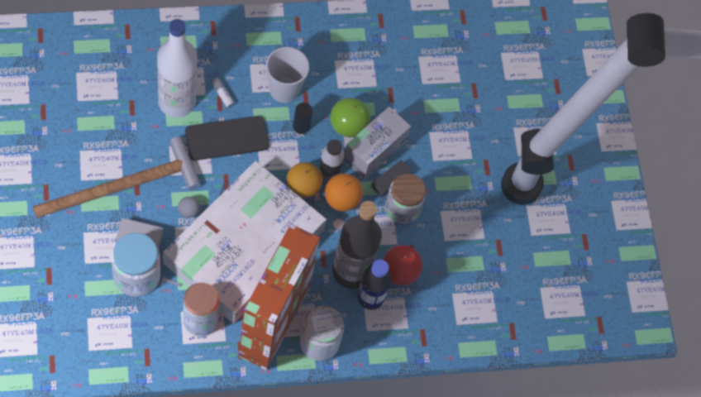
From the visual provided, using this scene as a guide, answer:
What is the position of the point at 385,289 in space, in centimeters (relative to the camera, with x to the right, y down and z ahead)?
(6.6, 17.3, 303.0)

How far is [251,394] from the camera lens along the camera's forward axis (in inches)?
151.36

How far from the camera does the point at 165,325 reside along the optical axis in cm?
305.6

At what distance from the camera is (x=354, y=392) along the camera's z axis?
3872mm

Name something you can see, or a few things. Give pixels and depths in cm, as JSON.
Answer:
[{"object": "block", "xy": [389, 178], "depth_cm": 320.8}, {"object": "cylinder", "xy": [302, 118], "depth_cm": 318.9}]

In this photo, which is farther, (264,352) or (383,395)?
(383,395)

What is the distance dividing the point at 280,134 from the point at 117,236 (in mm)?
403

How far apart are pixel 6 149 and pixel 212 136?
0.409 metres

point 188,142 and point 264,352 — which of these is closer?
point 264,352

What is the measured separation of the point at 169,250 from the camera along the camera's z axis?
3.058 meters

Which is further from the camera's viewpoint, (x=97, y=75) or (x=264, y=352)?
(x=97, y=75)

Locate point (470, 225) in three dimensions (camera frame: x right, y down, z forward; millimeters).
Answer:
(241, 54, 3207)

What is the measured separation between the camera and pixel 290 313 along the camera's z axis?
299.1 centimetres

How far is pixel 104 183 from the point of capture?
10.309ft

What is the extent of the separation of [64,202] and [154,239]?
19.3cm

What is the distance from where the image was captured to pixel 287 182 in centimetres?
316.6

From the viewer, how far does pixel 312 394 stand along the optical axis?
386.0cm

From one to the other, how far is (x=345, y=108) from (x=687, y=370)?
1301 millimetres
